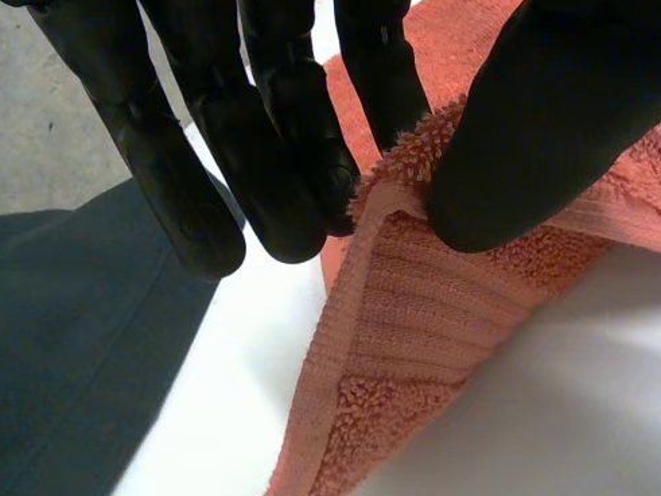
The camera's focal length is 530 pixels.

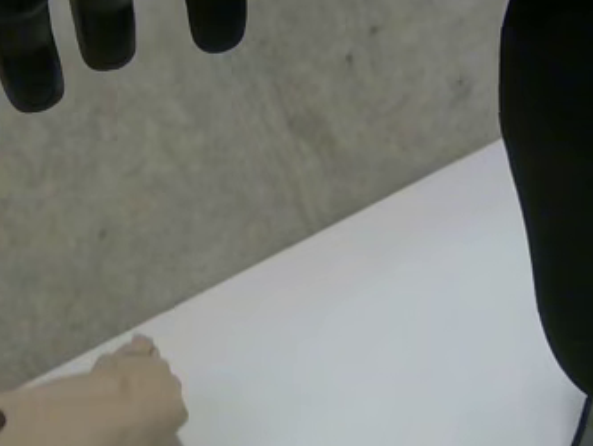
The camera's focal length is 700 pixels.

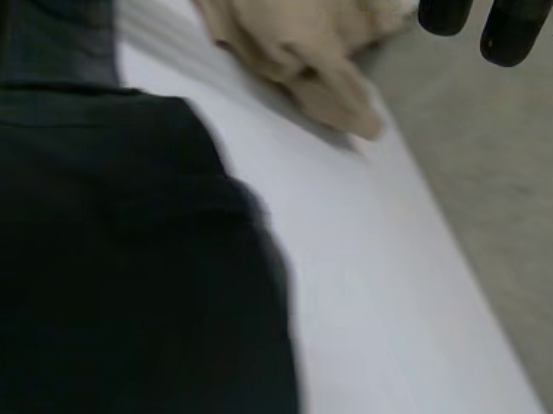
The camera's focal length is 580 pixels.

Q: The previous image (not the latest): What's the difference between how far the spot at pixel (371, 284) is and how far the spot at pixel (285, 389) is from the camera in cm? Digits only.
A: 11.3
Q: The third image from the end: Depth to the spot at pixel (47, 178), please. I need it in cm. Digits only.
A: 58.0
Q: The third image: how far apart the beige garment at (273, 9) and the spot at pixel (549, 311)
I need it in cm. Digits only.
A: 42.7
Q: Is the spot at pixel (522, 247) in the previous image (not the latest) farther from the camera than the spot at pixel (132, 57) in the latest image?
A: yep
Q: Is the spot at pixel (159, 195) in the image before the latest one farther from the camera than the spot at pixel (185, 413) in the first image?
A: yep
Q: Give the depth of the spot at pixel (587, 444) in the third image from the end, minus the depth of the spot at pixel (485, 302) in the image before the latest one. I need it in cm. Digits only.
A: -32.4
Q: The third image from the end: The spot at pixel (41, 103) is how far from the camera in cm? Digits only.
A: 56.3
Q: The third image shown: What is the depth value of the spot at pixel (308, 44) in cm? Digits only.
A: 50.1
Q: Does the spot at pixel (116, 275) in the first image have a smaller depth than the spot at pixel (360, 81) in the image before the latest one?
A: yep
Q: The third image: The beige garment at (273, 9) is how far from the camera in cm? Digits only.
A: 49.1
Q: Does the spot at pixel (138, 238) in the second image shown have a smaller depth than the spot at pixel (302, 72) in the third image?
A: nope
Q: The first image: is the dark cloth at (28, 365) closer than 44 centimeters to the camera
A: yep
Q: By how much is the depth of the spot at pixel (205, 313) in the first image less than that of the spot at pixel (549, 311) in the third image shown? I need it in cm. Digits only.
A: 34.2
